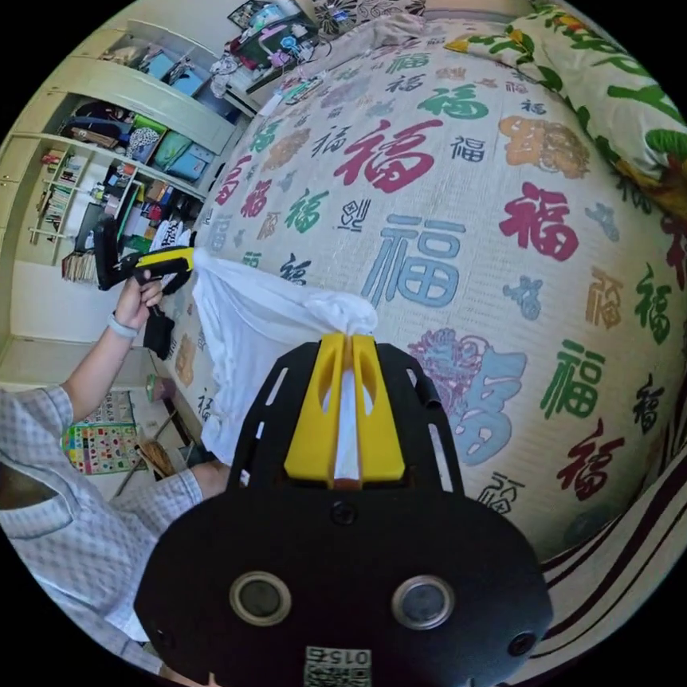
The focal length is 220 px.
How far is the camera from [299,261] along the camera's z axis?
45.8 cm

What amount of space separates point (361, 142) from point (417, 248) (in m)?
0.345

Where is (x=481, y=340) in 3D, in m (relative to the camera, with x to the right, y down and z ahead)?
(0.198, -0.004, 0.286)

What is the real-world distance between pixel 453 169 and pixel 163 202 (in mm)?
2773

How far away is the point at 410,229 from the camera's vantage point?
346 millimetres

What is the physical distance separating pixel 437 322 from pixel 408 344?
0.056 m

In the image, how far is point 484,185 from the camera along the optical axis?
0.283 m

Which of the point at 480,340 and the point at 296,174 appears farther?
the point at 296,174

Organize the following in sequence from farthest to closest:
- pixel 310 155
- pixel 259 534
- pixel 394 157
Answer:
pixel 310 155 → pixel 394 157 → pixel 259 534

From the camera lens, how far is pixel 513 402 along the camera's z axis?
259 mm

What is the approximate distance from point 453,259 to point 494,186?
167mm

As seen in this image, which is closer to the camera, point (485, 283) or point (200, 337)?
point (485, 283)

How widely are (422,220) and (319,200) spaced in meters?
0.252

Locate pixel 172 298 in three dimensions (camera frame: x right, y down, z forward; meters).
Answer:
(-0.838, -0.217, 0.900)

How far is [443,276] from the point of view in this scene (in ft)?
1.040

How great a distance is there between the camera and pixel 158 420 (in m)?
1.763

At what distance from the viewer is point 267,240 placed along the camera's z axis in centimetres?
52.8

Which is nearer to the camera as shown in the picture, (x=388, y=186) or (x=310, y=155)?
(x=388, y=186)

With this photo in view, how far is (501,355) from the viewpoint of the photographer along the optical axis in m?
0.271

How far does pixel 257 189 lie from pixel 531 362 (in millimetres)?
842

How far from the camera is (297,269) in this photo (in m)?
0.458

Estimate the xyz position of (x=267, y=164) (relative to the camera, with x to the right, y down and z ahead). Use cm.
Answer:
(-26.3, -61.0, 59.8)

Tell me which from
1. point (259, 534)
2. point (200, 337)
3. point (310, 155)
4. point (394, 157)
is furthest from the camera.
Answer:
point (200, 337)
